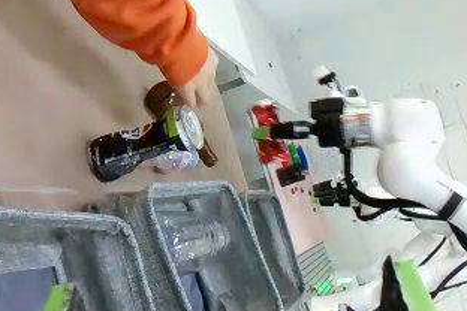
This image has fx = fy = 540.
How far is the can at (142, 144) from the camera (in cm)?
62.8
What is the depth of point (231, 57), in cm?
166.6
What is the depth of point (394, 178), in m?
0.859
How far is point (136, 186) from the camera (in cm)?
73.6
